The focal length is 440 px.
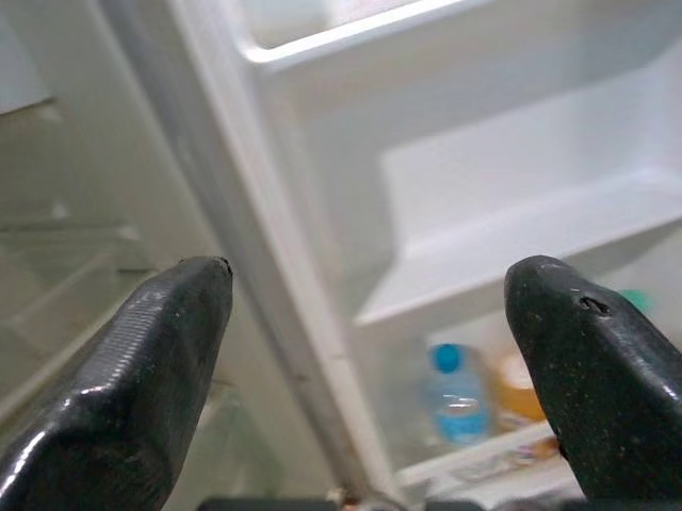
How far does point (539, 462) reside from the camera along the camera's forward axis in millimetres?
480

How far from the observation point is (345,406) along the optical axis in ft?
1.262

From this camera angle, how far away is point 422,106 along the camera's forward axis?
32.7 centimetres

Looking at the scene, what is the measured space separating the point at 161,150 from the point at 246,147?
0.106 meters

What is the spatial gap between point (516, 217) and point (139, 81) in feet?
1.060

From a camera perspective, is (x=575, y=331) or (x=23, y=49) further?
(x=23, y=49)

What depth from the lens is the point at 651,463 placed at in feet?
0.198

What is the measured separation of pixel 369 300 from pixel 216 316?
28.1 centimetres

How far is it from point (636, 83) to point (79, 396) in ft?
1.386

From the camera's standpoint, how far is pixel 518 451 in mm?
464

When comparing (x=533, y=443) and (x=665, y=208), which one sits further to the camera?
(x=533, y=443)

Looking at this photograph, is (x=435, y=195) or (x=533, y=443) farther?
(x=533, y=443)

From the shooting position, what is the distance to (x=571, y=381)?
75mm

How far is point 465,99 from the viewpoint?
1.083 feet

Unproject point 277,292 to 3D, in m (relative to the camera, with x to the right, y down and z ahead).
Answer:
(-0.058, 0.035, 0.391)

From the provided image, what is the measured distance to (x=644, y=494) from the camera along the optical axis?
62mm

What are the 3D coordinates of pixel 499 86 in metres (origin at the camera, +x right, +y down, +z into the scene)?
(0.119, -0.126, 0.329)
